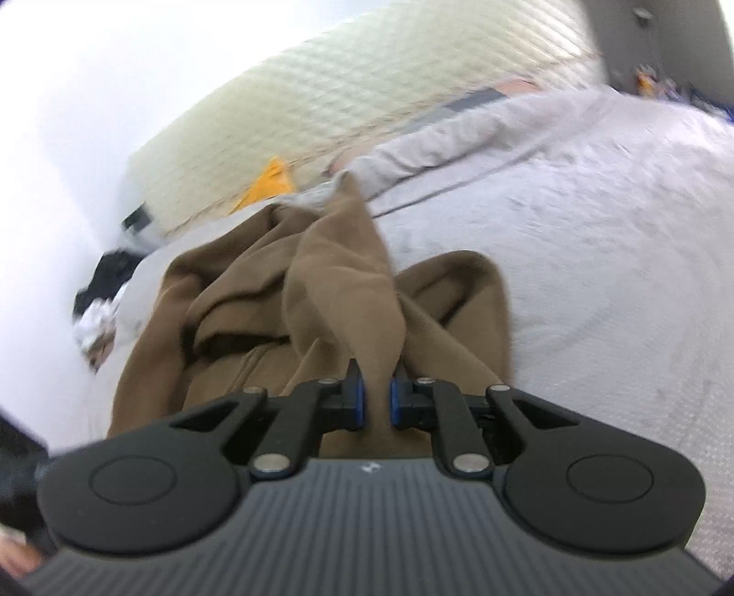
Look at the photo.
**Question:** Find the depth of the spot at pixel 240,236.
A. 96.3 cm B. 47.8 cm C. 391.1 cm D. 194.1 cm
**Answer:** B

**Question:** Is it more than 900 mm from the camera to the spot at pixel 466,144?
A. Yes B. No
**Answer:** B

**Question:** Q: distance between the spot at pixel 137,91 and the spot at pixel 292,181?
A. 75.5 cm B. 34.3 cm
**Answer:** A

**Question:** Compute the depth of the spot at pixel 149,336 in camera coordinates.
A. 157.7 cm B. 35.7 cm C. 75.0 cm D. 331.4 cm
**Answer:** B

